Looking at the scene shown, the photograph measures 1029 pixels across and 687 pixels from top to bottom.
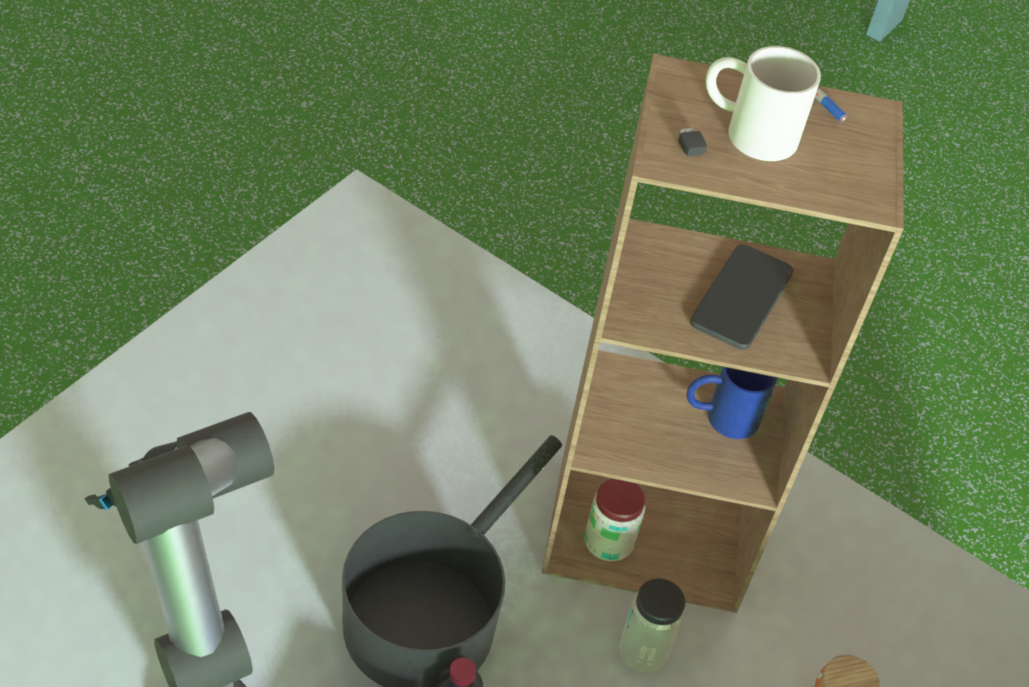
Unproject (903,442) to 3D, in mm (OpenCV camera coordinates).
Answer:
(802, 203, 3057)

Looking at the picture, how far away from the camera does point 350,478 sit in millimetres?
2041

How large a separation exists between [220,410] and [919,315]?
178.9 centimetres

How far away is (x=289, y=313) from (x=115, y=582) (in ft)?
1.667

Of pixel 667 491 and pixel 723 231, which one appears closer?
pixel 667 491

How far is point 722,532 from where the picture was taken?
2043mm

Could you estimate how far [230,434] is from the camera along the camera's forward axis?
1.654 meters

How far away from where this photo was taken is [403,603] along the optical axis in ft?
6.294

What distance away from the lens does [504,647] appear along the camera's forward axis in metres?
1.898

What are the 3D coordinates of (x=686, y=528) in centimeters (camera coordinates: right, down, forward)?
(23.6, 25.5, 203.9)

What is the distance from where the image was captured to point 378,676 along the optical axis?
1829mm

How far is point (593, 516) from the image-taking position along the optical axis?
1945 mm

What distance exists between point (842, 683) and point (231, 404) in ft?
3.005

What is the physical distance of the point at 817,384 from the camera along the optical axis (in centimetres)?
160.7

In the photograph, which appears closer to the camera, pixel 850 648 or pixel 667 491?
pixel 850 648

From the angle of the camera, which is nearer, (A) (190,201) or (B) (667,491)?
(B) (667,491)

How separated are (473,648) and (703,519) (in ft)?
1.380
